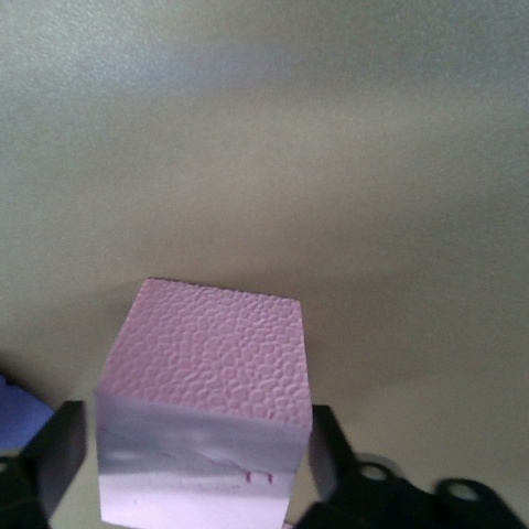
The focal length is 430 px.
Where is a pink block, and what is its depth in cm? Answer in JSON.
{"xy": [204, 418], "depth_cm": 11.5}
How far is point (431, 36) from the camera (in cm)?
11.8
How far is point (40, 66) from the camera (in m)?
0.133
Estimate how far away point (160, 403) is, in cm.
11.4
